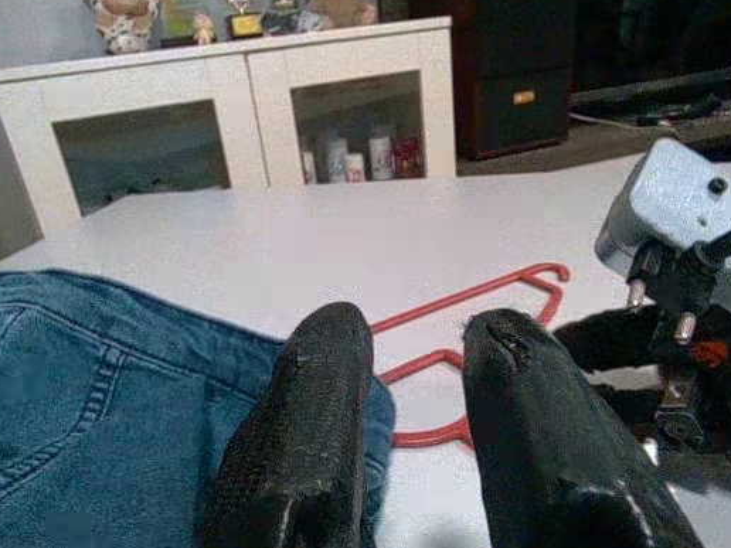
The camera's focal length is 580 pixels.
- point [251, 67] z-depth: 94 cm
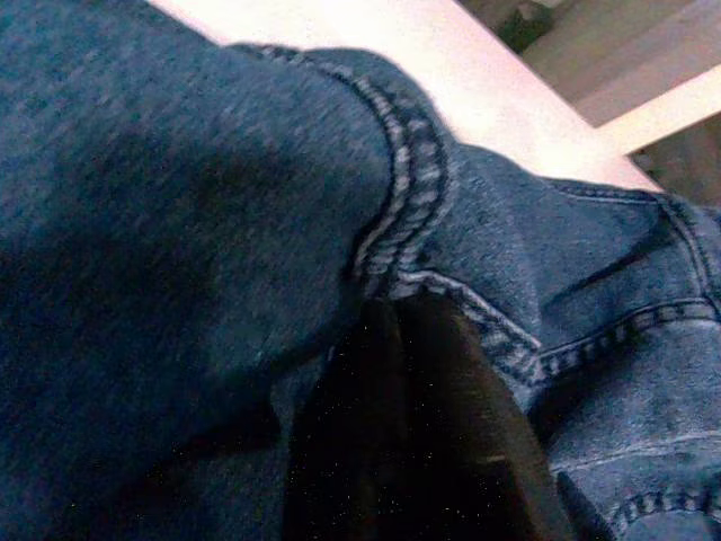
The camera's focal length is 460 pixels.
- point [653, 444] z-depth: 11 cm
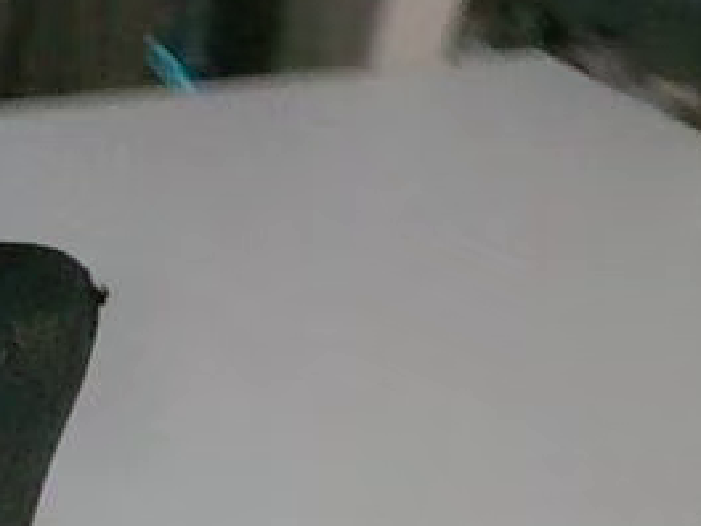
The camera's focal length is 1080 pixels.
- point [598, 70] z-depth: 91 cm
